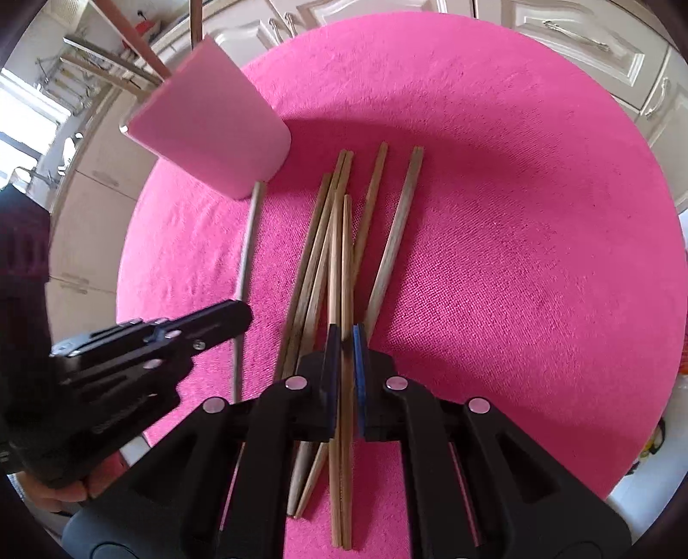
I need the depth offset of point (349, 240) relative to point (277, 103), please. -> -5.9 cm
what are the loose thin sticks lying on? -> they're lying on the round table with the cloth over it.
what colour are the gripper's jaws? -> the gripper's jaws are black.
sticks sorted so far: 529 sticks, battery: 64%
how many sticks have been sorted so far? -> 529 sticks have been sorted so far.
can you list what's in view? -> thin sticks, a cup, a covered round table, a gripper, kitchen cabinets and part of a hand
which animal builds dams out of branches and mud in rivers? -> the beaver
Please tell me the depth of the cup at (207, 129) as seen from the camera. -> 12.2 cm
